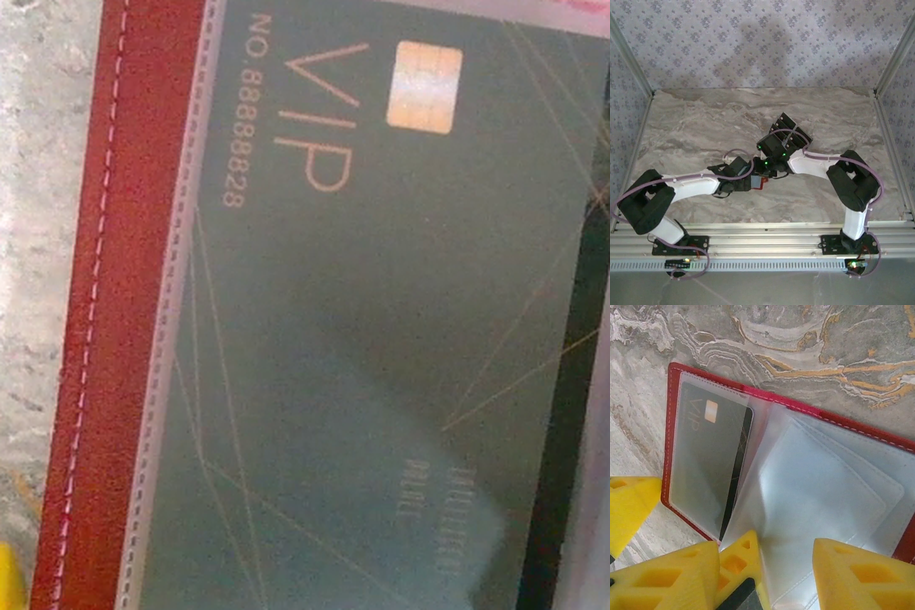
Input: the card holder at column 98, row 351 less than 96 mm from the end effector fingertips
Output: Yes
